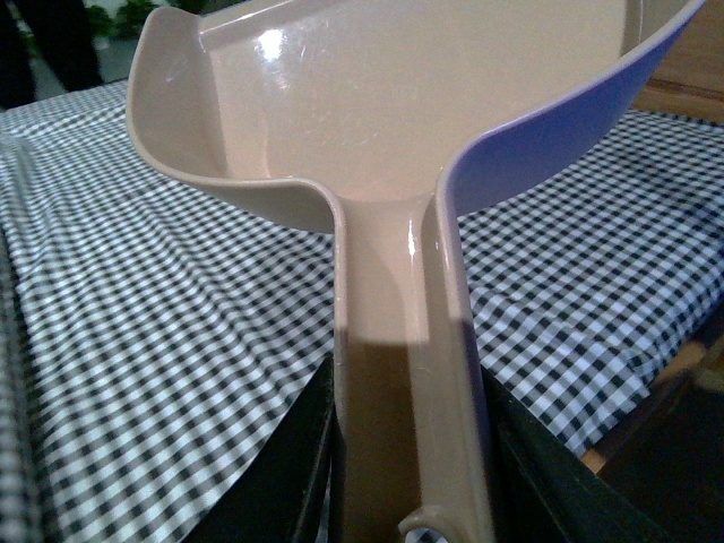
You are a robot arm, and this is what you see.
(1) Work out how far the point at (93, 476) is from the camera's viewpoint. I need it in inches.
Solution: 15.1
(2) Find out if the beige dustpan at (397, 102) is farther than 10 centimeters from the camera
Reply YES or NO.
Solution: YES.
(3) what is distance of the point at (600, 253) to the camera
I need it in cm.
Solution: 55.9
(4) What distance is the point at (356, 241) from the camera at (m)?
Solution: 0.114
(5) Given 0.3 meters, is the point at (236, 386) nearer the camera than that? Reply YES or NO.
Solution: NO.
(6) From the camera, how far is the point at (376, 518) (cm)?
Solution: 8.1
